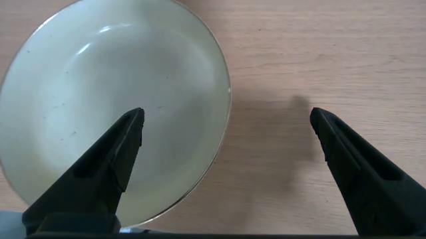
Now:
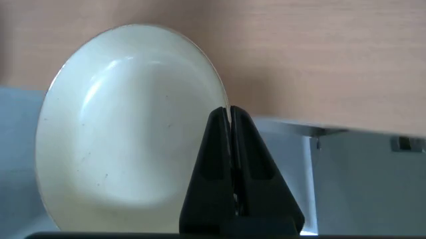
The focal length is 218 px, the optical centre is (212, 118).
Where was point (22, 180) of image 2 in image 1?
out of view
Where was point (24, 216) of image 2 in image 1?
out of view
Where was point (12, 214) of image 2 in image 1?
out of view
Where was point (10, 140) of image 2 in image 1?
out of view
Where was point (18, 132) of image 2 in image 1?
out of view
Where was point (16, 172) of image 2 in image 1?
out of view
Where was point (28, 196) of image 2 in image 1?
out of view
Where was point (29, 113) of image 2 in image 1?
out of view
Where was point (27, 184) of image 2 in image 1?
out of view
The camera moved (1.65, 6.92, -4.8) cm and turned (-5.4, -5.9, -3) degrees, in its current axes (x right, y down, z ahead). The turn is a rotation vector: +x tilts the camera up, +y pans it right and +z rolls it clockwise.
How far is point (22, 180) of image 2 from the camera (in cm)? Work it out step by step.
Match in image 1: out of view, so can't triangulate
Estimated depth ≈ 62.1 cm
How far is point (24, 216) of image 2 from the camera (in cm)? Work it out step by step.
Match in image 1: out of view, so can't triangulate
Estimated depth ≈ 63.9 cm
